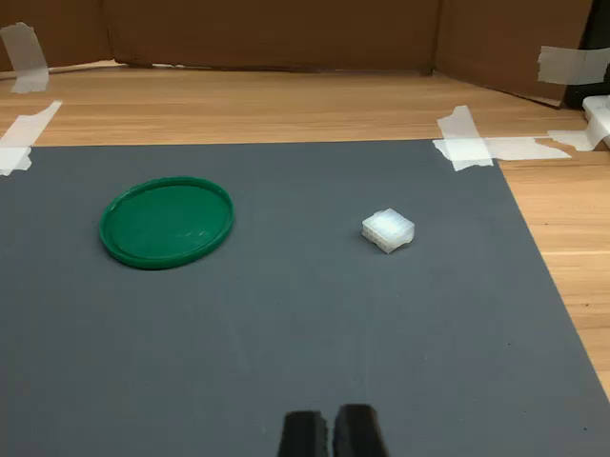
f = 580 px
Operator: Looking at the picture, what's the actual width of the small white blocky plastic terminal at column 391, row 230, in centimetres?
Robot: 2.9 centimetres
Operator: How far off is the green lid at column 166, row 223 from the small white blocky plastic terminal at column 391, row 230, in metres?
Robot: 0.149 metres
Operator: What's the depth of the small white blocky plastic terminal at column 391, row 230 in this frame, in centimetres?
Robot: 36.7 centimetres
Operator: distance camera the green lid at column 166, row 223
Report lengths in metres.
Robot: 0.388 metres
